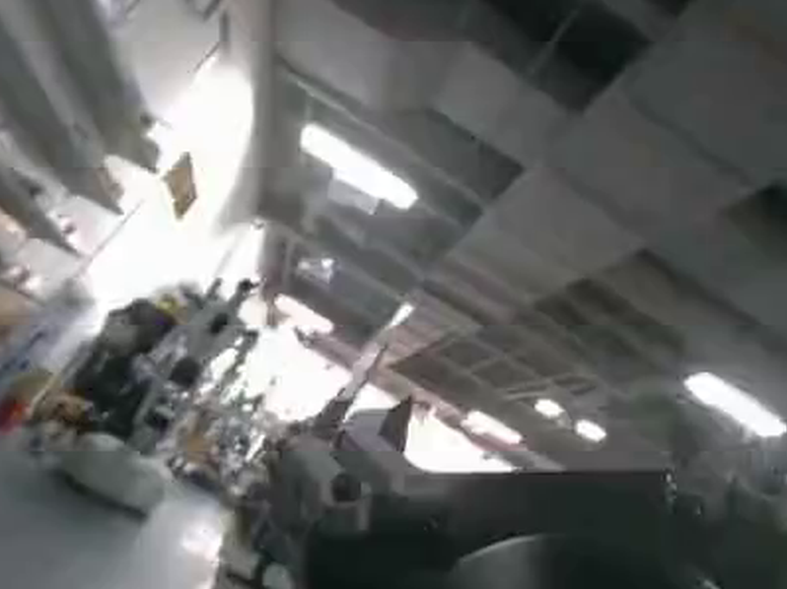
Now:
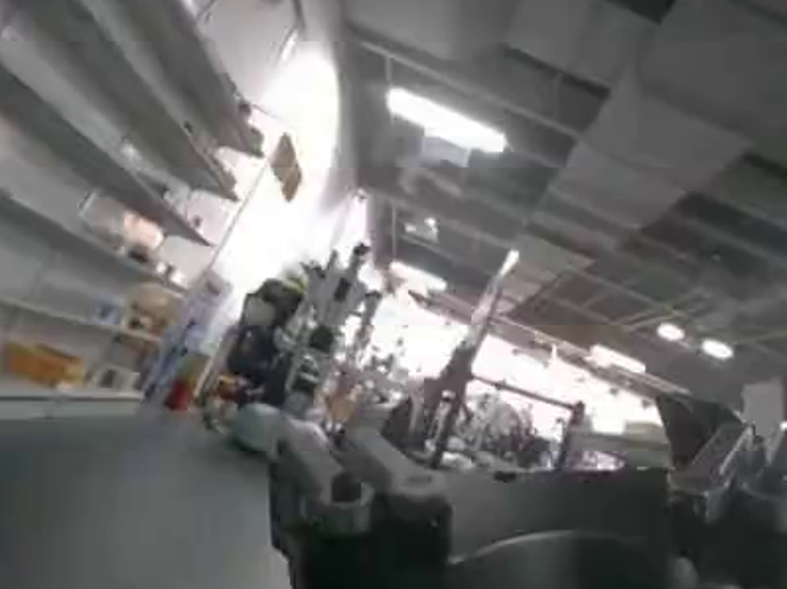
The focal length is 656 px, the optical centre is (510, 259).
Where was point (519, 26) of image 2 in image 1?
[446, 91]
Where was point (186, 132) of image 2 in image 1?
[74, 135]
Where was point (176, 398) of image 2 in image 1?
[2, 417]
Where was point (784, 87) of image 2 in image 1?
[680, 198]
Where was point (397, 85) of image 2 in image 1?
[315, 123]
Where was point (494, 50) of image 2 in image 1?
[418, 108]
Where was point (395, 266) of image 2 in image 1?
[282, 301]
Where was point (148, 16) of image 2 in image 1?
[58, 12]
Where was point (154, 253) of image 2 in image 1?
[10, 255]
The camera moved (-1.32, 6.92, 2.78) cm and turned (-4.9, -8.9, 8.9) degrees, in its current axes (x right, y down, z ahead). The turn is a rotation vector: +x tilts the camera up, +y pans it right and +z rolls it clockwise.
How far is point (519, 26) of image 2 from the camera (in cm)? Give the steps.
In image 1: (446, 91)
Lens distortion: small
Without the rotation = (446, 91) rotated by (4.9, 8.9, -8.9) degrees = (517, 35)
Disparity in y = 35 − 26 = 9 px, too small to triangulate
Depth ≈ 498.1 cm
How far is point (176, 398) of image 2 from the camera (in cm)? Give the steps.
In image 1: (2, 417)
Lens distortion: too large to triangulate
Depth ≈ 433.3 cm
